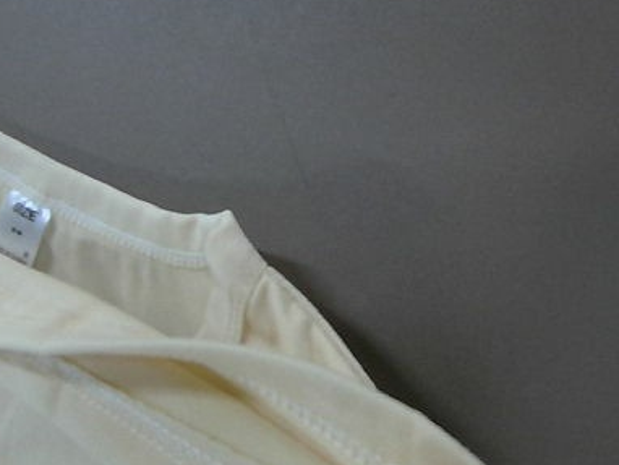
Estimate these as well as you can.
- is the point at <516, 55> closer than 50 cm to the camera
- yes
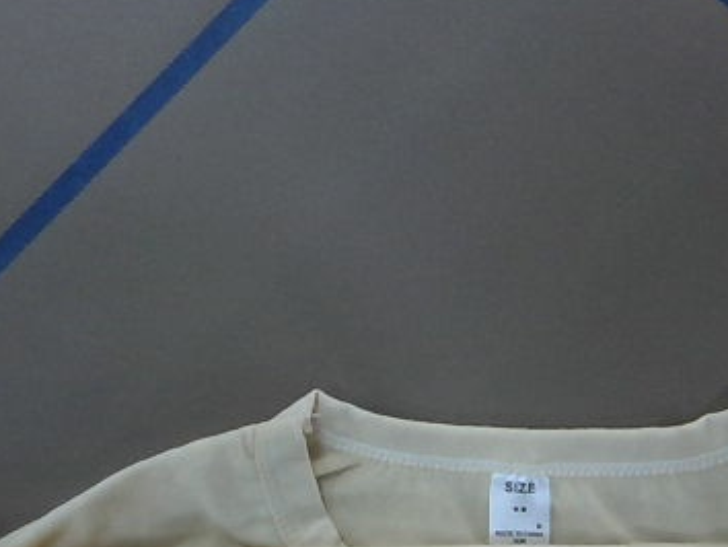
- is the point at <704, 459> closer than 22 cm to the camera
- no
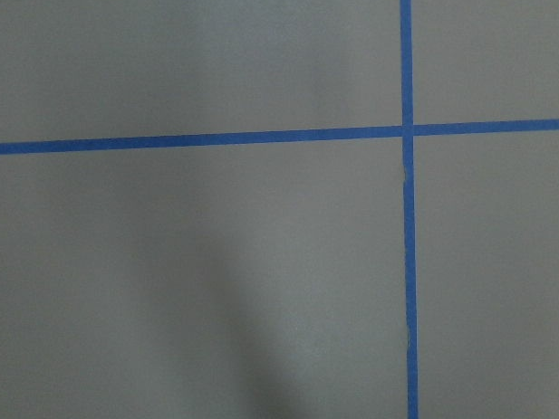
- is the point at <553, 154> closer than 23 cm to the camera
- no
